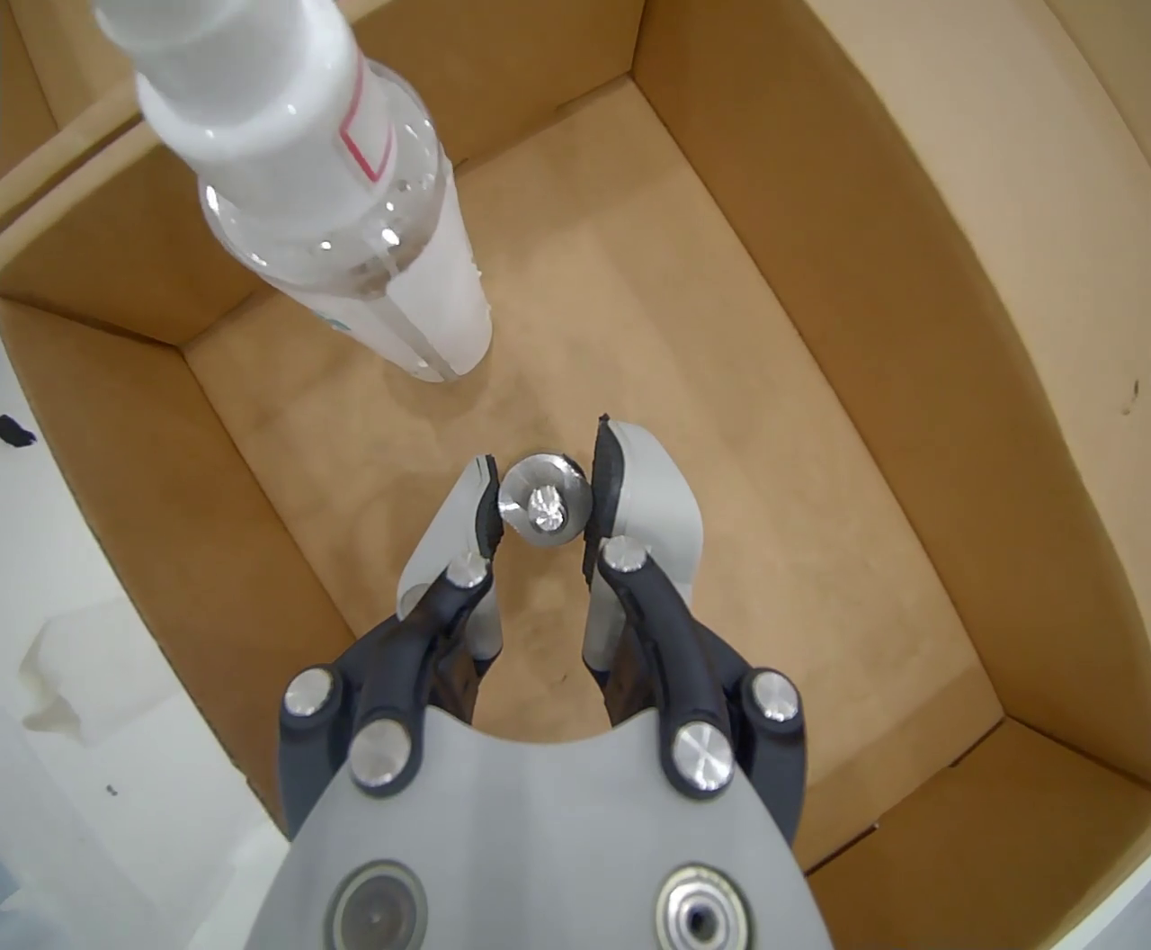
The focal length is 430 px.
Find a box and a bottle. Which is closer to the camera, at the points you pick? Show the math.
Box: at (845, 248), depth ≈ 12.6 cm
Bottle: at (321, 166), depth ≈ 5.4 cm
Compare the depths: 5.4 < 12.6
Answer: bottle
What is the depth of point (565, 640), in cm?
15.7
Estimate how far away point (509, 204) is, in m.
0.16
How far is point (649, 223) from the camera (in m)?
0.16
